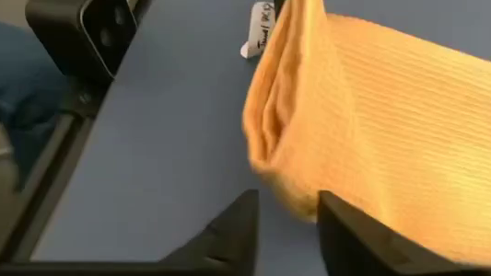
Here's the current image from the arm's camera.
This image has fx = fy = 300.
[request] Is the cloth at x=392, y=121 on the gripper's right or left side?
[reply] Right
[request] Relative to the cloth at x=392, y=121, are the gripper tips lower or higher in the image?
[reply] Lower
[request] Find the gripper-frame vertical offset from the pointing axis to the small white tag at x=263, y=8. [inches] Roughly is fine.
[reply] Up 3 in
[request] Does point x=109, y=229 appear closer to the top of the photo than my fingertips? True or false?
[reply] False
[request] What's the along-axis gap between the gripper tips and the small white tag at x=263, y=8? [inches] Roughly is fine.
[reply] 5 in
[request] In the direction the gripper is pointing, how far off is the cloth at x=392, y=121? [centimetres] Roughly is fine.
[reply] 6 cm
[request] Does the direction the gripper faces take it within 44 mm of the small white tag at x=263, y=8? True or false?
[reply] False
